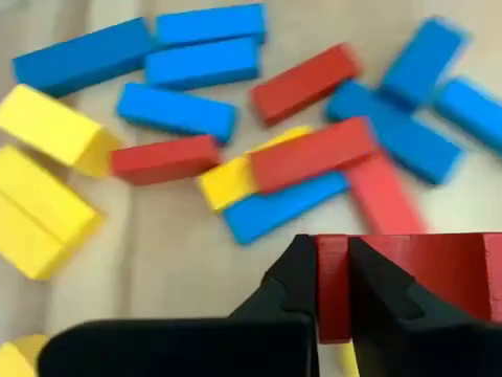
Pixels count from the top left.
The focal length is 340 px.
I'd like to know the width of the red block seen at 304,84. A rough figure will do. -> about 1in
